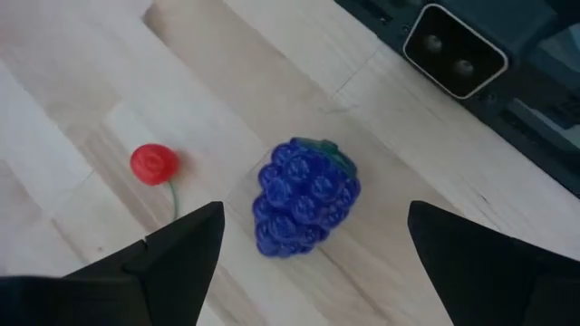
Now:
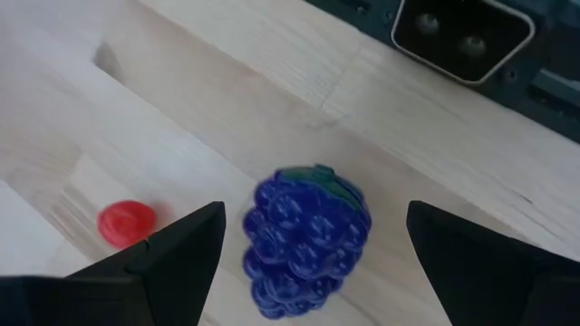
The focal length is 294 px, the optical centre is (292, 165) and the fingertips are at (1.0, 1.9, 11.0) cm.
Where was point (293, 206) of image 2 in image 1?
[303, 165]
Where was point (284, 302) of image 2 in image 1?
[280, 242]
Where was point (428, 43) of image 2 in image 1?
[431, 58]
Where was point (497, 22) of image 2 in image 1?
[483, 53]
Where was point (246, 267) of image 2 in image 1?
[254, 210]
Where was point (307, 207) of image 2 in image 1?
[314, 169]
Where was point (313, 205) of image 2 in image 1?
[318, 167]
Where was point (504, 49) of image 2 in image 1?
[485, 74]
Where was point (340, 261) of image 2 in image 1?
[330, 215]
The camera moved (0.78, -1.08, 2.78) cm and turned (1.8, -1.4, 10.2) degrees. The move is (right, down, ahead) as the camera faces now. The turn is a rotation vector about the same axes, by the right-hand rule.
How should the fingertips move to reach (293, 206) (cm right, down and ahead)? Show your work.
Same point in image 1: (303, 165)
Lens distortion: small
Corrected for the turn = (303, 165) rotated by (-1.8, 1.4, -10.2) degrees = (311, 172)
Parallax in y = 172 - 206 = -34 px
Pixels from centre = 172 - 165 = 7 px
Depth = (focal length * move down - pixels from centre * move ahead) / parallax = (294 * (-1.08) - 7 * 2.78) / (-34) = (-317.52 - 19.46) / (-34) = -336.98 / (-34) = 9.9 cm
Right of the camera = (x - centre x) * depth / focal length = (293 - 292) * 9.9 / 294 = 0.0 cm
Down from the camera = (y - centre y) * depth / focal length = (206 - 165) * 9.9 / 294 = 1.4 cm
Offset = (right, down, depth) - fingertips = (0.0, 1.4, 9.9) - (1.0, 1.9, 11.0) = (-1.0, -0.5, -1.1) cm
If I closed now, would that point be between the fingertips? yes
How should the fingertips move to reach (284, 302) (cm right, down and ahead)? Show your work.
Same point in image 1: (280, 242)
Lens distortion: small
Corrected for the turn = (280, 242) rotated by (-1.8, 1.4, -10.2) degrees = (302, 252)
Parallax in y = 252 - 302 = -50 px
Pixels from centre = 252 - 165 = 87 px
Depth = (focal length * move down - pixels from centre * move ahead) / parallax = (294 * (-1.08) - 87 * 2.78) / (-50) = (-317.52 - 241.86) / (-50) = -559.38 / (-50) = 11.2 cm
Right of the camera = (x - centre x) * depth / focal length = (284 - 292) * 11.2 / 294 = -0.3 cm
Down from the camera = (y - centre y) * depth / focal length = (302 - 165) * 11.2 / 294 = 5.2 cm
Offset = (right, down, depth) - fingertips = (-0.3, 5.2, 11.2) - (1.0, 1.9, 11.0) = (-1.3, 3.3, 0.2) cm
If I closed now, would that point be between the fingertips? no
